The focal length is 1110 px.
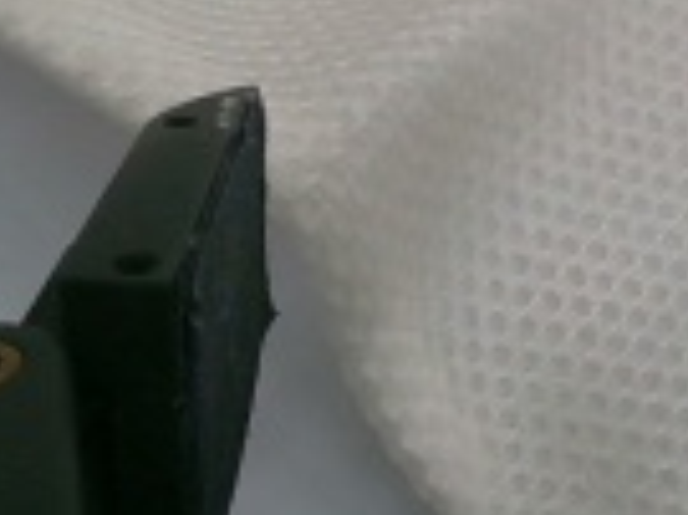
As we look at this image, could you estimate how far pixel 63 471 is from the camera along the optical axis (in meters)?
0.07

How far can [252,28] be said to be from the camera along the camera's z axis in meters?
0.18

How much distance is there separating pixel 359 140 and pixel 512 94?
0.03 m

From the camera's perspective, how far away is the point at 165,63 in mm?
164

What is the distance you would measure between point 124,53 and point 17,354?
0.10 m

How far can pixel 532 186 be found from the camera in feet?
0.56

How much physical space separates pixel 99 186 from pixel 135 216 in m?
0.08

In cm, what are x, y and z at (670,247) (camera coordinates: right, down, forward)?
(5.1, -0.2, 17.2)

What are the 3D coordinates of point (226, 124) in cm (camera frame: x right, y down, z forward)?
(-1.1, -1.3, 10.4)

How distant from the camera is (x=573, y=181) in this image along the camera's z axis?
17.1cm

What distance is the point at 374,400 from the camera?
6.28 inches

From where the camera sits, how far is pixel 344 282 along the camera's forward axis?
0.525 ft

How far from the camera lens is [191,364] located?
0.08 metres

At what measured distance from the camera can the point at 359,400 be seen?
16.3 centimetres

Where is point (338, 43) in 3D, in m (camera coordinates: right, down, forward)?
(-0.001, -0.034, 0.173)
